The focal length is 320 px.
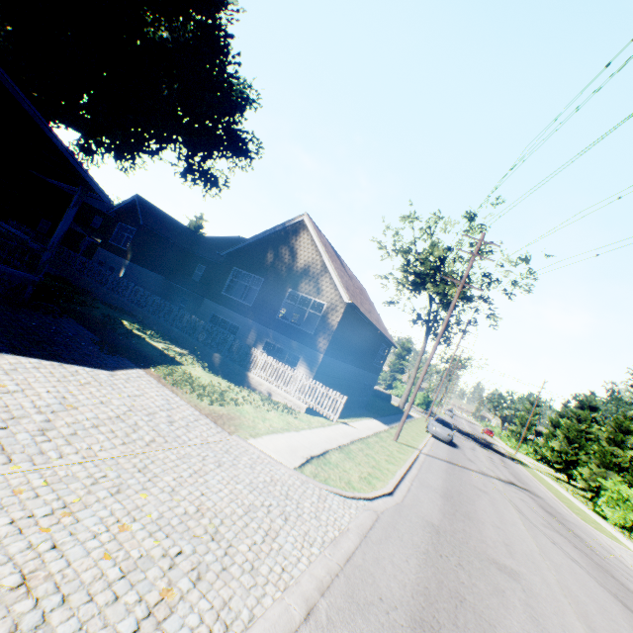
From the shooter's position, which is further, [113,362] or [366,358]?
[366,358]

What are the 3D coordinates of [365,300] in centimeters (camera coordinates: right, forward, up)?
(423, 2734, 141)

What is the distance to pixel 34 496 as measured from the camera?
369 centimetres

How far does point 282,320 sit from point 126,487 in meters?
15.5

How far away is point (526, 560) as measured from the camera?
342 inches

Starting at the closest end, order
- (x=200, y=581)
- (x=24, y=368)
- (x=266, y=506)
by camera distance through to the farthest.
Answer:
(x=200, y=581) → (x=266, y=506) → (x=24, y=368)

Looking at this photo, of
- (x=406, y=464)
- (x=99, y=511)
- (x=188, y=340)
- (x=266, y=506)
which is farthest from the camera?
(x=188, y=340)

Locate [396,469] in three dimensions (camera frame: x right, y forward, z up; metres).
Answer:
(2.83, 11.25, -5.43)

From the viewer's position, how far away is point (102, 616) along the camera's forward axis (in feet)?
9.06

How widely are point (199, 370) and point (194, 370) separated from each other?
0.55 meters

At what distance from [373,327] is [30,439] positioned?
831 inches

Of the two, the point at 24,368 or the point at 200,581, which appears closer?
the point at 200,581

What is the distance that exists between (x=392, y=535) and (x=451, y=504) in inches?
202

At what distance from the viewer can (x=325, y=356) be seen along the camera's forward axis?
1855 cm

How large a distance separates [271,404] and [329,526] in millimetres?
7057

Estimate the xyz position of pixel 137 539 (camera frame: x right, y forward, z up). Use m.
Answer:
(-2.08, 3.69, -2.60)

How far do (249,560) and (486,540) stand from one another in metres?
7.84

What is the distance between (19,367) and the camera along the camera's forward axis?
649 cm

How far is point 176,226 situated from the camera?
3162 centimetres

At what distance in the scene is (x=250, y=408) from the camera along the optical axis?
10.8 metres

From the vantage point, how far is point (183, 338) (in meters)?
19.2

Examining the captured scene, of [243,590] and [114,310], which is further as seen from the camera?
[114,310]

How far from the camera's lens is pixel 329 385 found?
20797 mm
